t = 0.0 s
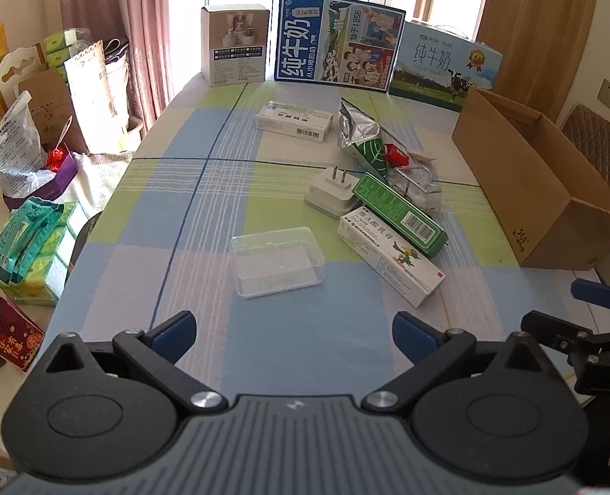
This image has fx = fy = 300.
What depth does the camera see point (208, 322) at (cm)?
Roughly 25.5 cm

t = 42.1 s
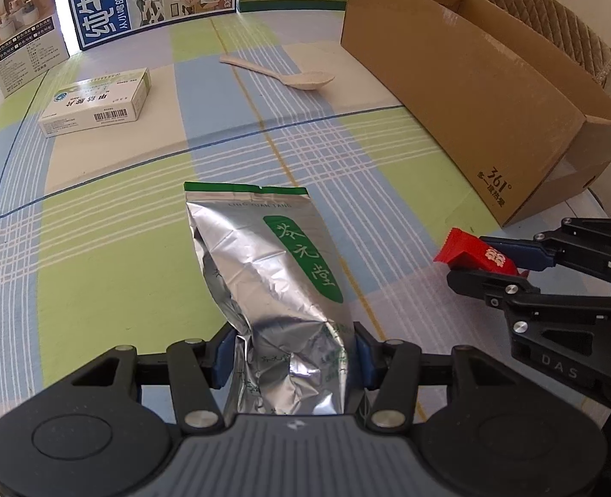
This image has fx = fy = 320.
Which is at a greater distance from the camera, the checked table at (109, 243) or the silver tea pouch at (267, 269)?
The checked table

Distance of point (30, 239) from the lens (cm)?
Roughly 19.0 cm

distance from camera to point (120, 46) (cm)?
Roughly 36.0 cm

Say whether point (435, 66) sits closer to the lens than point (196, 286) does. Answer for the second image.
No

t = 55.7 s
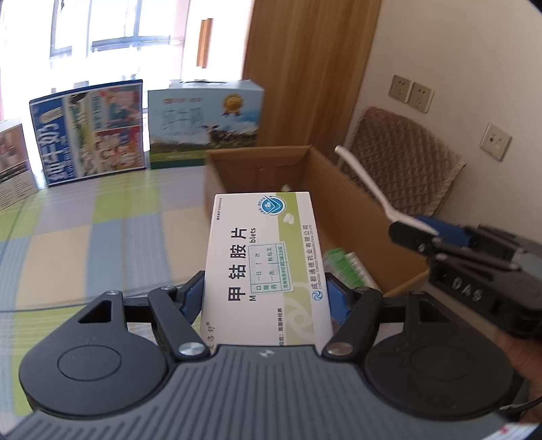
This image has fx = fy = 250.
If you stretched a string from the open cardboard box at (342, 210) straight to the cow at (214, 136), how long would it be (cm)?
Roughly 34.5 cm

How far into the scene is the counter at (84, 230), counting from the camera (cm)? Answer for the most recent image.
Roughly 38.4 cm

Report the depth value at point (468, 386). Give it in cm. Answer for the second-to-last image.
Roughly 7.0 cm

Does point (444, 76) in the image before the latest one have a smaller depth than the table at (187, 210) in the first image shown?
Yes

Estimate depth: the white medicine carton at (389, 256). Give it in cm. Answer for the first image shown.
Roughly 29.4 cm

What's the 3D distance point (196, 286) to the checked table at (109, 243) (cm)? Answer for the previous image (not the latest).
Roughly 7.8 cm

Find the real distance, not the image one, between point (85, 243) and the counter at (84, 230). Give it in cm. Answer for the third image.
Roughly 3.3 cm

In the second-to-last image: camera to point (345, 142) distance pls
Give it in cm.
Roughly 27.6 cm

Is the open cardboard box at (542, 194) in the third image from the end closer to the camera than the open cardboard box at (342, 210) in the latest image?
Yes

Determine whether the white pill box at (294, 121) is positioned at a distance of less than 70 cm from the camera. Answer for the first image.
Yes

